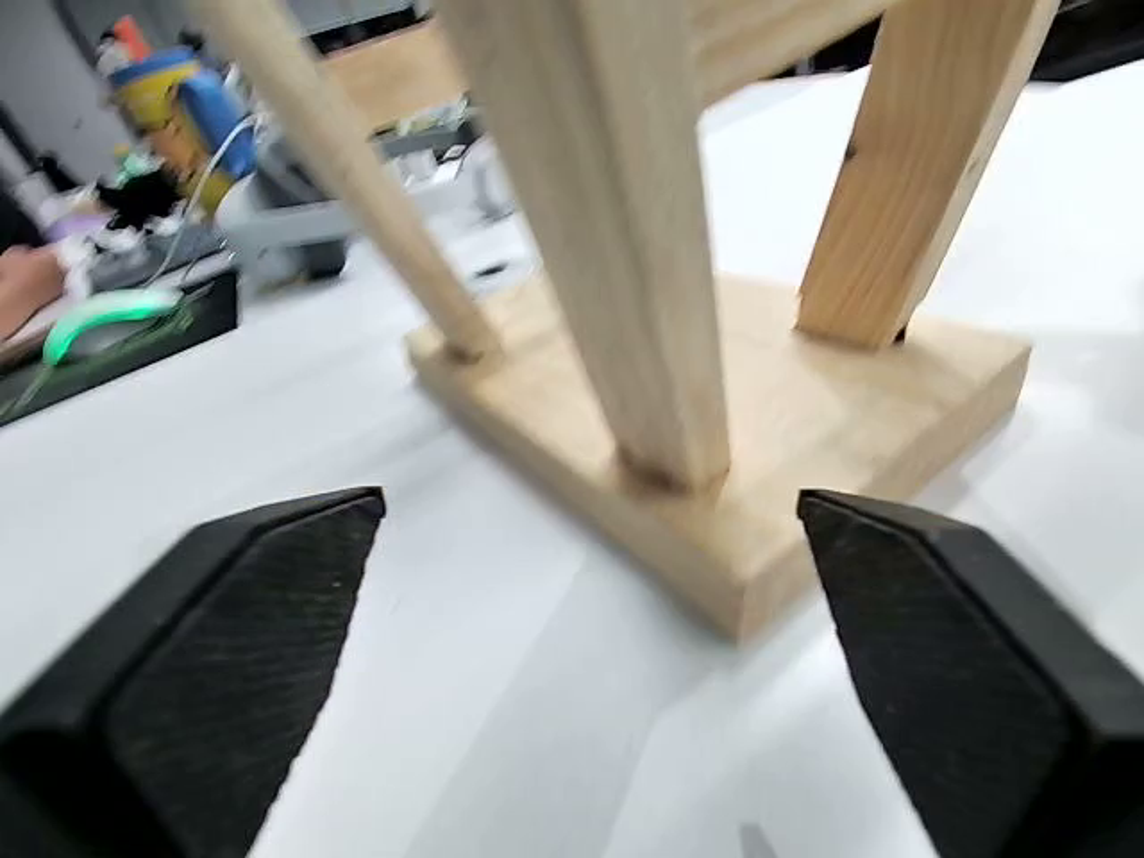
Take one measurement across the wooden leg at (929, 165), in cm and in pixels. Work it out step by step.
Physical span ≈ 3.7 cm
Edge pixels: (854, 133), (977, 186)
Apparent span = sqrt((977 - 854)^2 + (186 - 133)^2) = 134 px
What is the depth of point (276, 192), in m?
0.48
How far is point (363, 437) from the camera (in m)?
0.27
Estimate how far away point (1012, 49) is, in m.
0.12
